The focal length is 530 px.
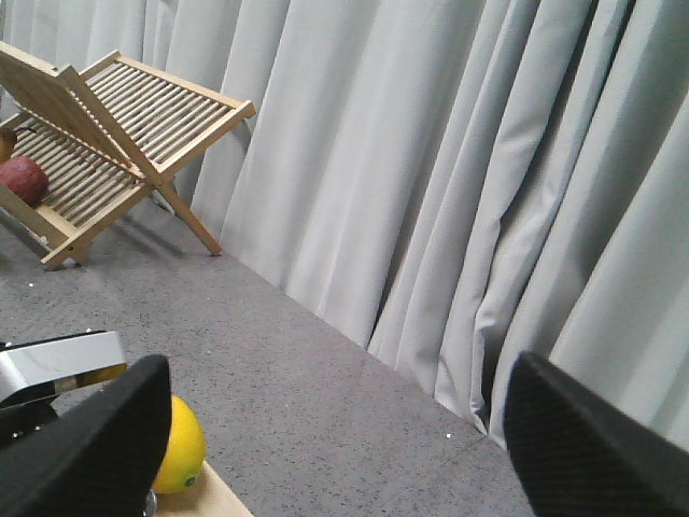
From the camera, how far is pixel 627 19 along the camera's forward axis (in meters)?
0.538

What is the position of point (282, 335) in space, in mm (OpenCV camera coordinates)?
(-92, 124, 741)

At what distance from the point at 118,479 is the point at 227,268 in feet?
2.737

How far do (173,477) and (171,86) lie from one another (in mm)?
793

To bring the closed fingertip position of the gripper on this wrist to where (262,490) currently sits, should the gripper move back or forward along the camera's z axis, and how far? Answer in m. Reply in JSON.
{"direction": "forward", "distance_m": 0.349}

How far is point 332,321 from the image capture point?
816mm

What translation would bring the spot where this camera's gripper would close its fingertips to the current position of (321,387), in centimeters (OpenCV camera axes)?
(-3.3, 14.0, 53.0)

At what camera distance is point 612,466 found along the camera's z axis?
0.079 meters

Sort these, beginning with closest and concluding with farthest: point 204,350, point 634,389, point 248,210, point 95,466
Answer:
point 95,466 → point 634,389 → point 204,350 → point 248,210

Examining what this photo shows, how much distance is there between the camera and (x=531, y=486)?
0.348ft

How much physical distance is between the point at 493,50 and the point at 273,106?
0.376m

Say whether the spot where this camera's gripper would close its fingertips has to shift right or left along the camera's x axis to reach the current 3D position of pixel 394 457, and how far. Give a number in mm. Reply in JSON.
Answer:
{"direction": "right", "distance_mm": 49}

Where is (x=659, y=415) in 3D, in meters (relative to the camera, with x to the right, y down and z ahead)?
(0.325, 0.175, 0.556)

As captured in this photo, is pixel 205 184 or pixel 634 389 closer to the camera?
pixel 634 389

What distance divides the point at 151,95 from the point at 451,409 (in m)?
0.769

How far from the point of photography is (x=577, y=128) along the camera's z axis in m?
0.555

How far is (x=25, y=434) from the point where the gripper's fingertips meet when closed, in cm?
26.8

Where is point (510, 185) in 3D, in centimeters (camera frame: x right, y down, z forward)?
(18.6, -7.0, 60.3)

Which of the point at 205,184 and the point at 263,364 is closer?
the point at 263,364

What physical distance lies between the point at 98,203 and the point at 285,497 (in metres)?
0.537

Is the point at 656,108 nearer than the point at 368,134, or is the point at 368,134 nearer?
the point at 656,108

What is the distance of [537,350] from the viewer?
0.599 metres

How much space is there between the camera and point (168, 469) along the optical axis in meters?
0.377

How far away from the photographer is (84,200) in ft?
2.659

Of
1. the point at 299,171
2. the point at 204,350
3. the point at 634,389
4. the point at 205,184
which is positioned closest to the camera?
the point at 634,389

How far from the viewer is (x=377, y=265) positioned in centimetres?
75.3

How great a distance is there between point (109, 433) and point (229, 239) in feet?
2.928
